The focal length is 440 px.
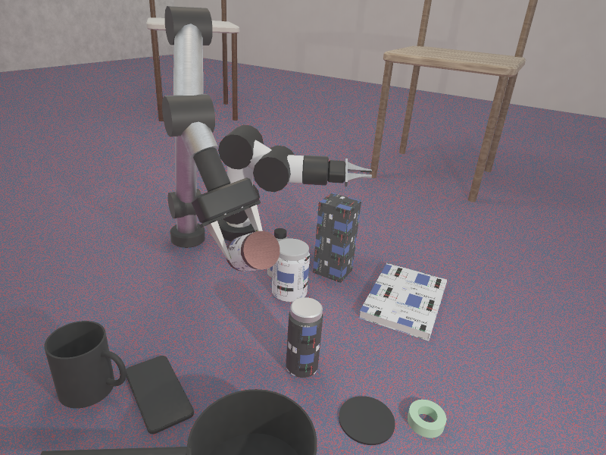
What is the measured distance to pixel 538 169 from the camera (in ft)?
6.42

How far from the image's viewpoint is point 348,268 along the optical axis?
1101 mm

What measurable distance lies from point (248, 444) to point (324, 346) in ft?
0.86

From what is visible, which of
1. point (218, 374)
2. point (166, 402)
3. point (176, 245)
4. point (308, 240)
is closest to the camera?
point (166, 402)

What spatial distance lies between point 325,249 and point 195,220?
36.9 cm

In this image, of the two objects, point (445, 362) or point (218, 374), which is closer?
point (218, 374)

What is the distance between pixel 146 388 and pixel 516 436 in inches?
24.44

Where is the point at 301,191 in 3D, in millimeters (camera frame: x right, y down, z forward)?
(-7, -128, 1574)

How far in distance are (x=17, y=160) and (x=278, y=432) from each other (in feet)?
5.07

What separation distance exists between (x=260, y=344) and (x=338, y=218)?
1.090ft

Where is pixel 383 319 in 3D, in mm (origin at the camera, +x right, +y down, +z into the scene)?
(172, 197, 946)

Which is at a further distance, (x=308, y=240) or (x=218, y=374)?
(x=308, y=240)

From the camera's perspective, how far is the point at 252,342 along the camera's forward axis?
0.88 metres

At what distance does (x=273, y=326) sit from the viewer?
0.93m

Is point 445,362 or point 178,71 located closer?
point 178,71

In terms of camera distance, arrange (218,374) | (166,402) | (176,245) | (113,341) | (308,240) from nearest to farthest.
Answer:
(166,402) < (218,374) < (113,341) < (176,245) < (308,240)

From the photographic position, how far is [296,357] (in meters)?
0.78

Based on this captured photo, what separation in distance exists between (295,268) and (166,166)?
0.97m

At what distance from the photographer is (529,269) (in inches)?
47.04

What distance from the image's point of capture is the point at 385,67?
1549 millimetres

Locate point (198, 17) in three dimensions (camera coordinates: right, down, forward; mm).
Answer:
(-201, -404, 854)

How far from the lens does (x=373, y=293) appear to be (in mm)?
1019

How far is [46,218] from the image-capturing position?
128.1 centimetres
